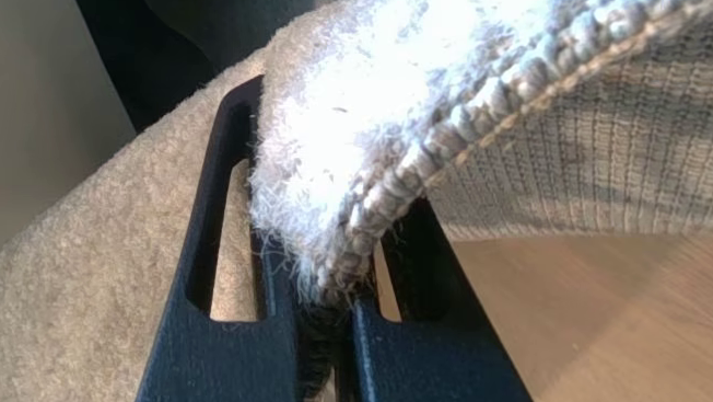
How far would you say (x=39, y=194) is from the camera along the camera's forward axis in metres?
0.28

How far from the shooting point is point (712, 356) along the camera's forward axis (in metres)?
0.32

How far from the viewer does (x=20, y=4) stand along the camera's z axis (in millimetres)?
227

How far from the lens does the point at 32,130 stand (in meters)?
0.26

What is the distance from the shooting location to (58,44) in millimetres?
252

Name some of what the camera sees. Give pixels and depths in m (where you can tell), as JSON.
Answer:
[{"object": "brown floor", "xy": [689, 343], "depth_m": 0.320}, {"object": "stitched rug", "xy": [523, 57]}]

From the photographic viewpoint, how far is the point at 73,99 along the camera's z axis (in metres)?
0.27

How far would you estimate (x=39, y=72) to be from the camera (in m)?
0.25

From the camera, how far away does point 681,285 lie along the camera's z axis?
0.977 ft
